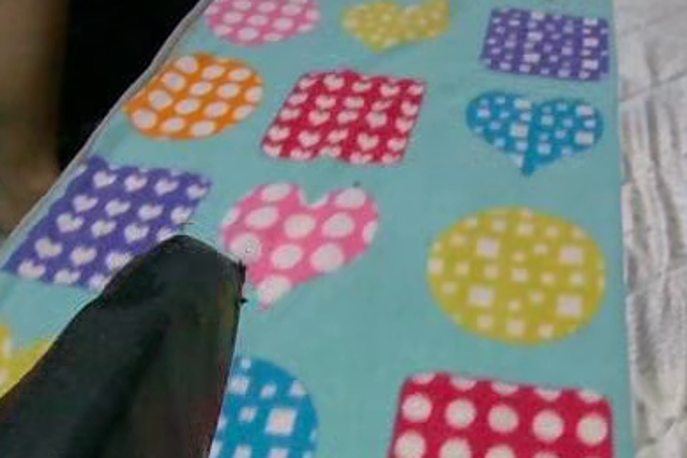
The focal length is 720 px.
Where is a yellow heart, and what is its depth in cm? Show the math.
Location: (385, 23)
Edges: (345, 27), (449, 21)
Size in the image = √((449 - 345)² + (27 - 21)²) = 104 px
Real size ≈ 11.4 cm
Distance from the camera = focal length × real size / size in the image = 720 × 11.4 / 104 = 78.9 cm
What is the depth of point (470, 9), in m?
0.812
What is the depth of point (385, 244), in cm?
55.6
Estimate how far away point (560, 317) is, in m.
0.504
